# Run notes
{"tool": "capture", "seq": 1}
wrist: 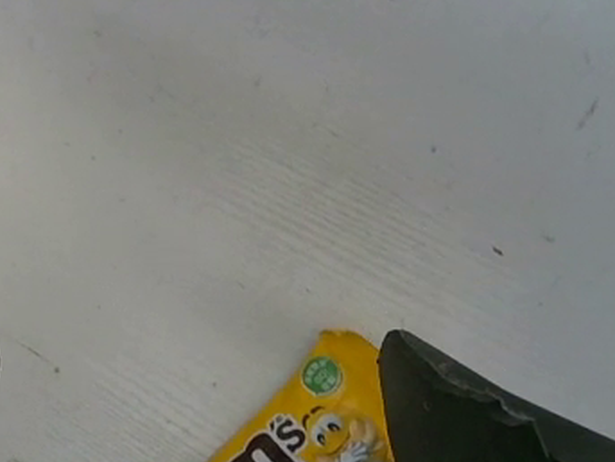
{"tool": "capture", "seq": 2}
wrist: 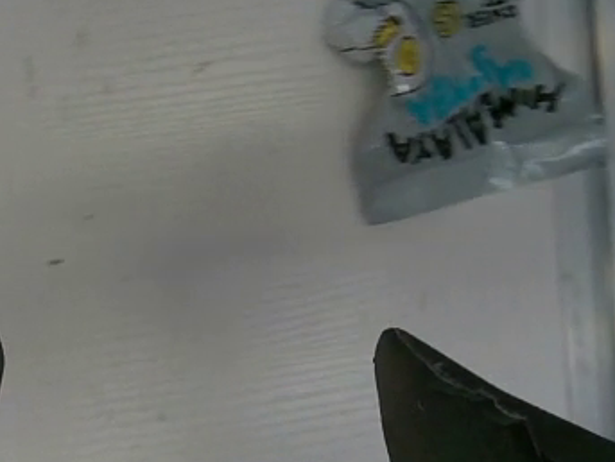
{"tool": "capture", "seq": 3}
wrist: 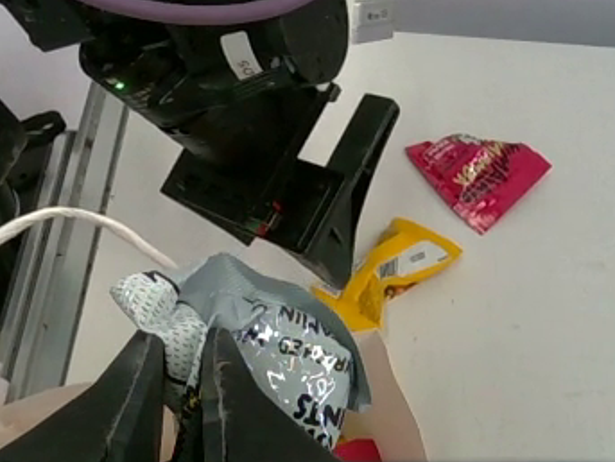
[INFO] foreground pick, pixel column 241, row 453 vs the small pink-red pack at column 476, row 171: pixel column 241, row 453
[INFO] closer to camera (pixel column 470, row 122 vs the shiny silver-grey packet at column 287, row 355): the shiny silver-grey packet at column 287, row 355
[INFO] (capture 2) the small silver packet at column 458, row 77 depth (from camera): 24.3 cm
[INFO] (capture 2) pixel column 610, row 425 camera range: 29.7 cm
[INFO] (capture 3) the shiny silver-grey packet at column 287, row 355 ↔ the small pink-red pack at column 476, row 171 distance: 51.5 cm
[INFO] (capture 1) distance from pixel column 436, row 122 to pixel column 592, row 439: 23.6 cm
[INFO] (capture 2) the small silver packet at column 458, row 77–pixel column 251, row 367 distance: 12.9 cm
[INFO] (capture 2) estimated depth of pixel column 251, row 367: 27.2 cm
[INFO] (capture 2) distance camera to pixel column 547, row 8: 26.9 cm
